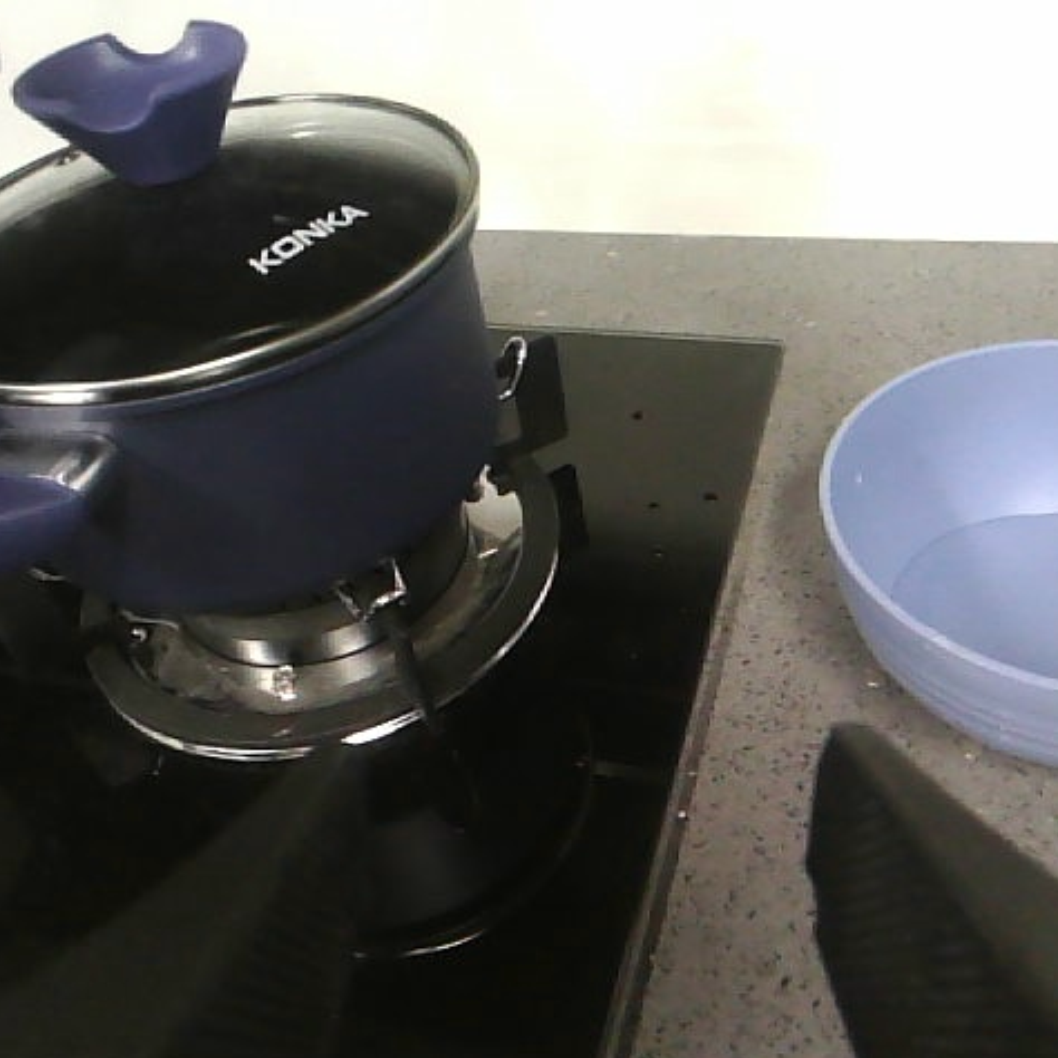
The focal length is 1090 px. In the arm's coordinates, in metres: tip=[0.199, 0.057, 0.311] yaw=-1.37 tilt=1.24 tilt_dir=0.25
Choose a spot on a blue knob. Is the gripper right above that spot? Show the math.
Blue knob: pixel (146, 112)
Where the gripper would land: below the picture
Offset right in the picture ≈ -0.111 m
Offset up in the picture ≈ 0.216 m
Picture right, in the arm's axes = (cos(yaw), sin(yaw)) = (cos(-1.37), sin(-1.37)) = (0.199, -0.980)
Picture up, in the arm's axes = (-sin(yaw), cos(yaw)) = (0.980, 0.199)
Move = offset right · picture right + offset up · picture up = -0.111 · (0.199, -0.980) + 0.216 · (0.980, 0.199) = (0.190, 0.152) m
New position = tip + move = (0.199, 0.057) + (0.190, 0.152) = (0.389, 0.209) m
Length of the move = √(0.190² + 0.152²) = 0.243 m
Lined up (within 0.02 m)? 0.243 ≥ 0.02, so no
